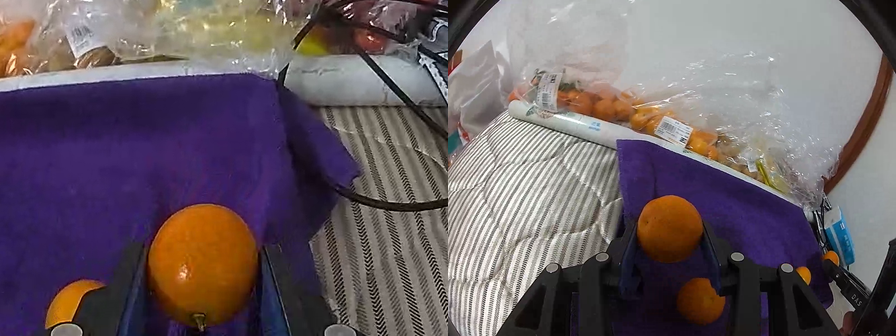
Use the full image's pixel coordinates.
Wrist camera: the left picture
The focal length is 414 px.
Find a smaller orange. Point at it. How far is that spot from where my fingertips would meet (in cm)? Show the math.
Where the fingertips would meet: pixel (207, 264), depth ≈ 12.9 cm
Smaller orange: pixel (203, 262), depth ≈ 10.3 cm
Forward = object depth - fingertip depth = 10.3 - 12.9 = -2.6 cm
Right of the fingertips ≈ -0.1 cm
Down from the fingertips ≈ -0.8 cm
Total distance = sqrt(forward^2 + right^2 + down^2) = sqrt((-2.6)^2 + (-0.1)^2 + (-0.8)^2) = 2.7 cm
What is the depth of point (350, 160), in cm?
20.1
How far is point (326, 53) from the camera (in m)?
0.252
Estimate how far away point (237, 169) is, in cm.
20.8
